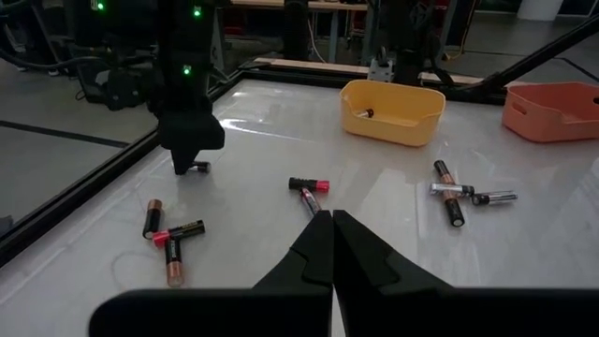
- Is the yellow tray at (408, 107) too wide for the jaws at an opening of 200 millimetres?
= No
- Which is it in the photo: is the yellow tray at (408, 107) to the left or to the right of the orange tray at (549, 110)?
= left
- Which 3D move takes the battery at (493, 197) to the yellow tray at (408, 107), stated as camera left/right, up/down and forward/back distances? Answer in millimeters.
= left by 44, up by 139, forward by 157
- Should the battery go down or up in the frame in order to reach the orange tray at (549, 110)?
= up
